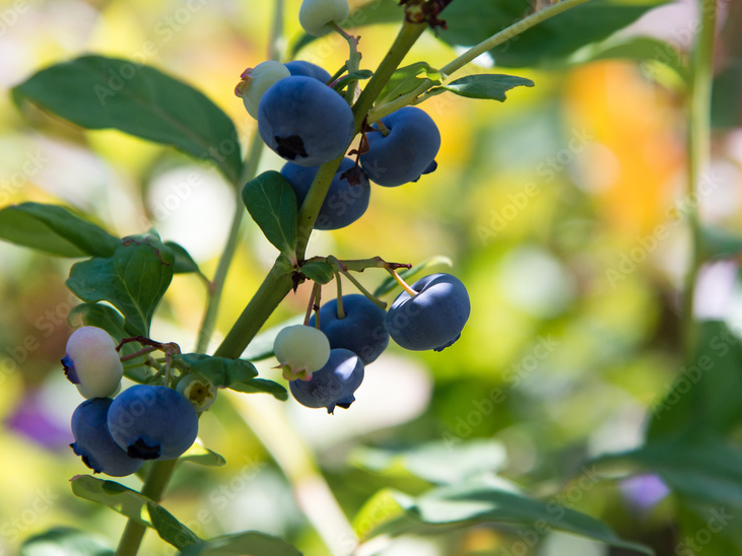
Question: Which is the more distant of the dark shadowed leaf at [135, 106] and the cluster of blueberries at [337, 324]?
[a] the dark shadowed leaf
[b] the cluster of blueberries
Answer: a

Question: How far is the blueberry at [305, 121] from me, looking through this camera?
[a] 6.6 cm
[b] 16.4 cm
[c] 10.4 cm
[d] 25.8 cm
Answer: b

Question: Given 9 cm, is the surface at [139, 256] nearer the camera than that?
[a] No
[b] Yes
Answer: a

Question: So how far away from us is the surface at [282, 101] in this picture?
[a] 32.5 cm
[b] 16.6 cm
[c] 63.6 cm
[d] 8.5 cm
Answer: b

Question: distance camera the surface at [427, 9]
[a] 16.8 cm
[b] 5.9 cm
[c] 8.4 cm
[d] 11.9 cm
Answer: a

